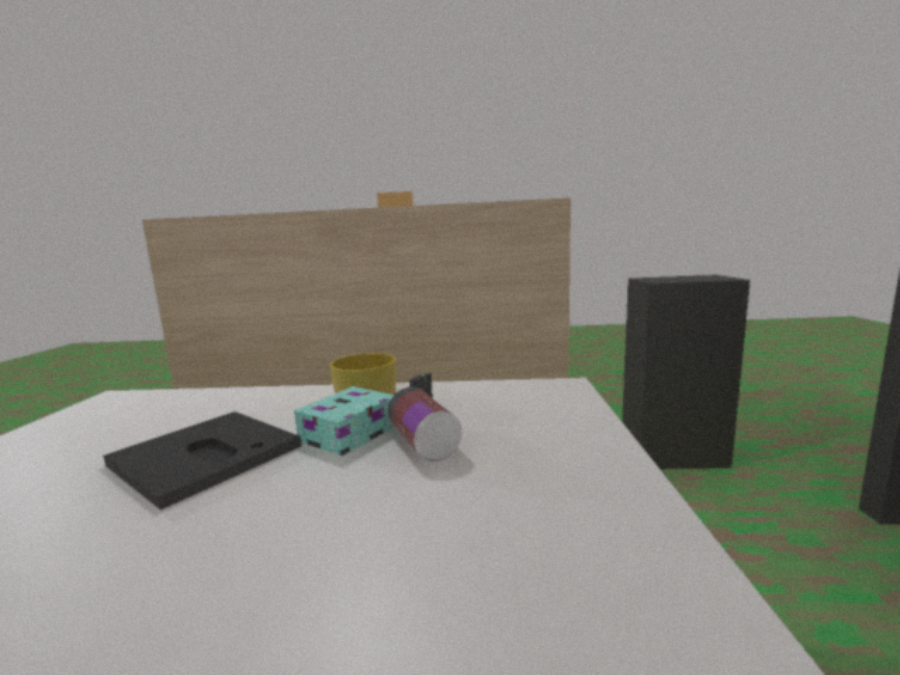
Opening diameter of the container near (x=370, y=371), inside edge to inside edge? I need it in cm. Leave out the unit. 11
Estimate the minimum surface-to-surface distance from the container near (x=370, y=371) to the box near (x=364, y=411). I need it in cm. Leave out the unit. 3
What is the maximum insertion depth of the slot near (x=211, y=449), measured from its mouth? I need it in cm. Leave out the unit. 1
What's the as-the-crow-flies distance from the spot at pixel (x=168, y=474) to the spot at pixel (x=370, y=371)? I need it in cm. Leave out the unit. 32
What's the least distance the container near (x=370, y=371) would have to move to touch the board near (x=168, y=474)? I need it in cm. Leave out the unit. 14
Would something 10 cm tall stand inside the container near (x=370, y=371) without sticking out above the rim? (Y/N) N
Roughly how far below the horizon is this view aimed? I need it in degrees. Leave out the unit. 13
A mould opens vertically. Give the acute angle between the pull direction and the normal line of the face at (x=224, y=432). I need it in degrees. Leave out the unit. 1
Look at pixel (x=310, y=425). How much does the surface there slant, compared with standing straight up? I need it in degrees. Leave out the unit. 0
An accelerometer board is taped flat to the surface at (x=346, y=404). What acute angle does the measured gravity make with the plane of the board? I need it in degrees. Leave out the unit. 90
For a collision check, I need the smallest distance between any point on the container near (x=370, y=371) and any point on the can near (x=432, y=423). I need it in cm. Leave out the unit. 12
